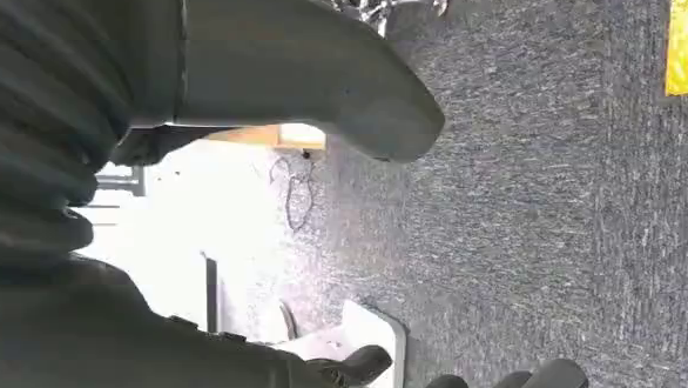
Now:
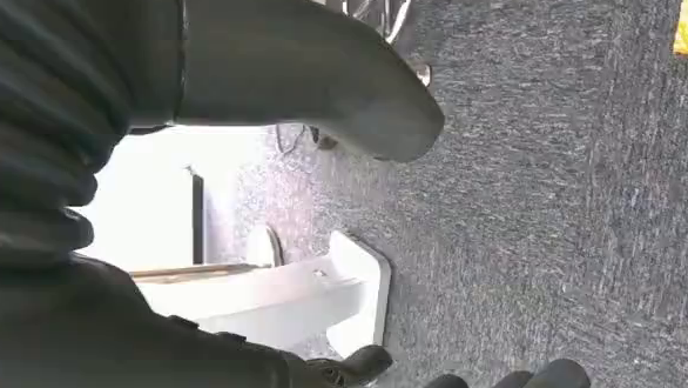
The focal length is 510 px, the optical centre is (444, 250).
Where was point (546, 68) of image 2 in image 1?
[544, 122]
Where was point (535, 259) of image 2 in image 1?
[551, 310]
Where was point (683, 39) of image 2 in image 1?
[674, 81]
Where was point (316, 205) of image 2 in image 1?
[327, 277]
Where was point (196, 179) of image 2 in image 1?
[209, 262]
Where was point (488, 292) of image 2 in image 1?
[507, 348]
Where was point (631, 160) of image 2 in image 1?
[637, 201]
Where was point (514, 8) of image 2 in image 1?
[507, 70]
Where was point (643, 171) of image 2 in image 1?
[651, 210]
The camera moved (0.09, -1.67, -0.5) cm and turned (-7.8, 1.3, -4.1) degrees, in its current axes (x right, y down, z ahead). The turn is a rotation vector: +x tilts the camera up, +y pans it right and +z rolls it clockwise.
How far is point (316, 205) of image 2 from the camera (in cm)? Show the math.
Match in image 1: (327, 277)
Lens distortion: small
Corrected for the turn = (327, 277) rotated by (7.8, -1.3, 4.1) degrees = (315, 199)
Parallax in y = 199 - 205 = -6 px, too small to triangulate
Estimated depth: about 139.9 cm
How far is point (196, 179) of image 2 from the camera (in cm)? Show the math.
Match in image 1: (209, 262)
Lens distortion: small
Corrected for the turn = (209, 262) rotated by (7.8, -1.3, 4.1) degrees = (195, 174)
Parallax in y = 174 - 179 = -5 px, too small to triangulate
Estimated depth: about 263.7 cm
